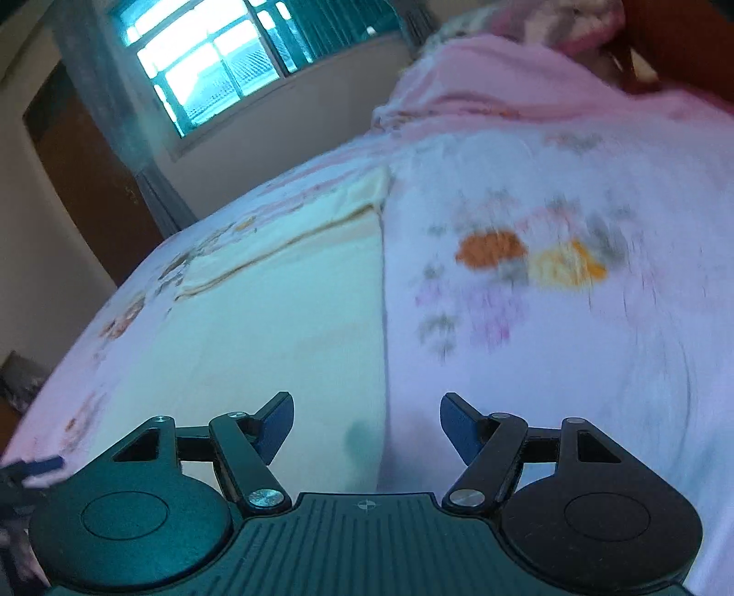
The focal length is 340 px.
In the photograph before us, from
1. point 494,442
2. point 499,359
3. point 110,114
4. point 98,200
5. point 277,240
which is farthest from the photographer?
point 98,200

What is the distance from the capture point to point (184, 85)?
5.189ft

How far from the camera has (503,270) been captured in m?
0.24

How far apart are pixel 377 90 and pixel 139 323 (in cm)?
169.0

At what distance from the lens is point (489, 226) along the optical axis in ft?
0.96

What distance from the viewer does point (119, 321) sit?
26.37 inches

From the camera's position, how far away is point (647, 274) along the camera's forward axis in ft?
0.56

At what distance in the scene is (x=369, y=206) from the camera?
44.1cm

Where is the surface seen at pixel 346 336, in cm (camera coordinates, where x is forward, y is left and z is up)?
(24.9, 1.6, -1.4)

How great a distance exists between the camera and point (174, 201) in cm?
186.0

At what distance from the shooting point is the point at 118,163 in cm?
169.2

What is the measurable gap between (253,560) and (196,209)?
92.18 inches

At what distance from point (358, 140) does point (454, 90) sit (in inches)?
21.03

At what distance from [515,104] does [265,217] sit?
572 mm

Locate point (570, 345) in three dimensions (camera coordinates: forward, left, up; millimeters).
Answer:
(167, -114, -16)

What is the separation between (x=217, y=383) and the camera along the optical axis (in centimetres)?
27.6

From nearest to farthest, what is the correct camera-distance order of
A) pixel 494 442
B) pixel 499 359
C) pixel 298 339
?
pixel 494 442, pixel 499 359, pixel 298 339

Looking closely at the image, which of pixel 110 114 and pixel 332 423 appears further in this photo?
pixel 110 114

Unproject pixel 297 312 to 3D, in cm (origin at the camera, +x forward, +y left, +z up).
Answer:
(30.7, 6.5, 0.5)

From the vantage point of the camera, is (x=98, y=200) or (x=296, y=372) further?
(x=98, y=200)

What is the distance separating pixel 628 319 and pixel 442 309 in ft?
0.41

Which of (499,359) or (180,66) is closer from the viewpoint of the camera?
(499,359)

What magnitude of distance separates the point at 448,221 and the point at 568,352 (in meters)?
0.20
